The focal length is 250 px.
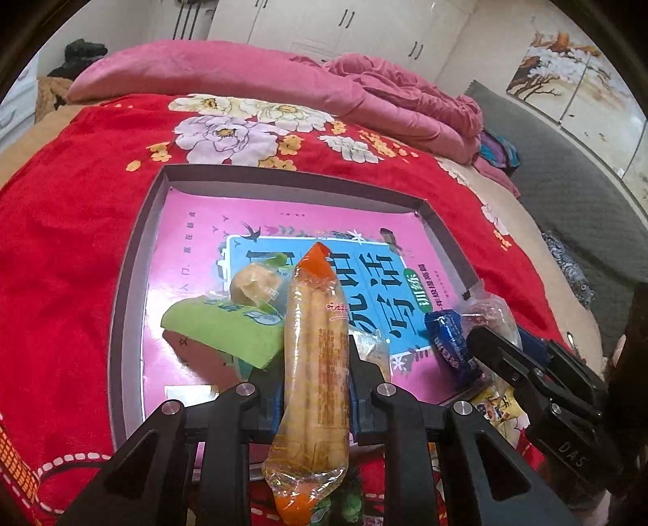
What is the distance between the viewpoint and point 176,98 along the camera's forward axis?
31.8 cm

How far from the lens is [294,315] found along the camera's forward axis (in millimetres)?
89

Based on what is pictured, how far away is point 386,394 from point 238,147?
12.08 inches

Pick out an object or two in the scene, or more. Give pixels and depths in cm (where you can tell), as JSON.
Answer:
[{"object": "blue wrapped sweet", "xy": [450, 340], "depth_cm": 17.6}, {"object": "shallow grey-walled tray", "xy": [134, 259], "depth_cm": 12.7}, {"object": "green packet", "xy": [223, 336], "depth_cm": 10.5}, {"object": "long orange-tipped snack stick pack", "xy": [316, 356], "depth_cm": 8.4}, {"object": "red floral blanket", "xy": [61, 243]}]

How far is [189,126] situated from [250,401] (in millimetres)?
347

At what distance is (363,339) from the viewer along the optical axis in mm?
143

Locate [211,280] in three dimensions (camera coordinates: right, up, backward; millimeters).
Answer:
(-74, -2, -162)

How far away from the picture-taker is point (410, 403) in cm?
7.2

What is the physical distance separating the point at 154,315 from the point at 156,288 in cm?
2.0

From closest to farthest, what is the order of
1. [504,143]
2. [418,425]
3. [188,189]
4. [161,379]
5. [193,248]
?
1. [418,425]
2. [161,379]
3. [193,248]
4. [188,189]
5. [504,143]

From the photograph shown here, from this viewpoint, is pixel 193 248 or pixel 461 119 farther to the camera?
pixel 461 119

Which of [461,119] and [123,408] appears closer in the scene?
[123,408]

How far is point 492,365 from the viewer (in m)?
0.109

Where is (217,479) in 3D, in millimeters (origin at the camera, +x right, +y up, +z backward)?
(-24, -48, -41)

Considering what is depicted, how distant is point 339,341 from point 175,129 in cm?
34.1

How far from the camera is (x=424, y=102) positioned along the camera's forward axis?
2.023ft

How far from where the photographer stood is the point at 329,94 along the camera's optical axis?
18.77 inches

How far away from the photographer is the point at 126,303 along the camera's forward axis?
0.366 feet
